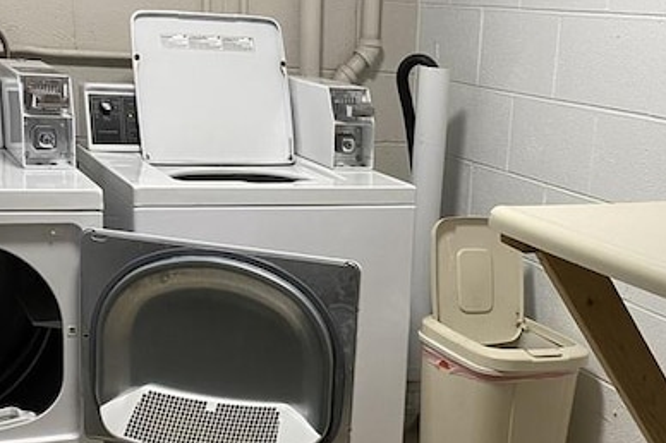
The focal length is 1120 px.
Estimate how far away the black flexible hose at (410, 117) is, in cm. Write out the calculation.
Endpoints: (436, 61), (409, 167)
Physical size ≈ 33.9 cm
Apparent size = √((436 − 409)² + (167 − 61)²) = 109 px
Distance from the camera = focal length × physical size / apparent size = 1120 × 33.9 / 109 = 348.3 cm
